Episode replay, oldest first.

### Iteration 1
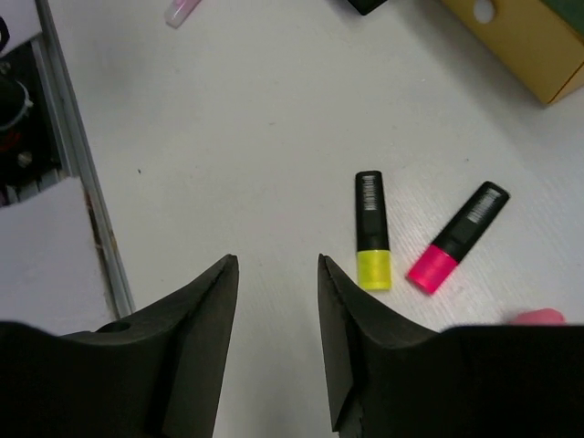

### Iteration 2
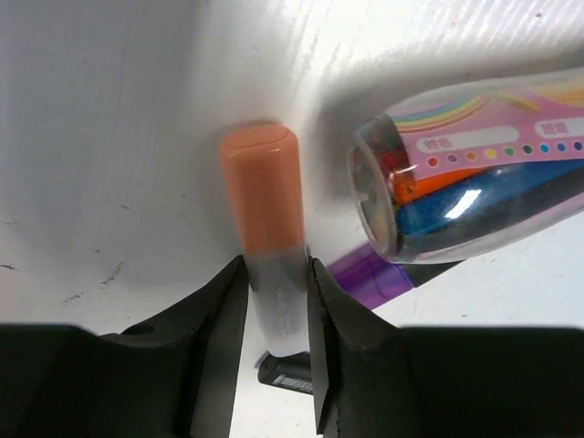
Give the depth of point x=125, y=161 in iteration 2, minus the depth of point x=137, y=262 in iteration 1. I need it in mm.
-251 millimeters.
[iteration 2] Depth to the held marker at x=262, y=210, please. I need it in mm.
Approximately 117 millimeters.
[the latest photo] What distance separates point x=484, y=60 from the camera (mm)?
Approximately 110 millimeters.
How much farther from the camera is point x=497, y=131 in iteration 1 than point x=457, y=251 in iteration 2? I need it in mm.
217 millimeters.
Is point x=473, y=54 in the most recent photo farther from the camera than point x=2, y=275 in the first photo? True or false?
False.
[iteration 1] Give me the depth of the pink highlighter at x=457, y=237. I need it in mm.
Approximately 284 millimeters.
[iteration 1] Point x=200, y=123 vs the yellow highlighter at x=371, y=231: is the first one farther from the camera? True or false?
True.
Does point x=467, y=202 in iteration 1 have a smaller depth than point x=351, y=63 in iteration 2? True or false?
False.
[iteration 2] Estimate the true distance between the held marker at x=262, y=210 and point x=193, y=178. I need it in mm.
Approximately 27 millimeters.
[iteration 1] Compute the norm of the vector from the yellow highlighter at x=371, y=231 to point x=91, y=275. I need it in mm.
Approximately 288 millimeters.
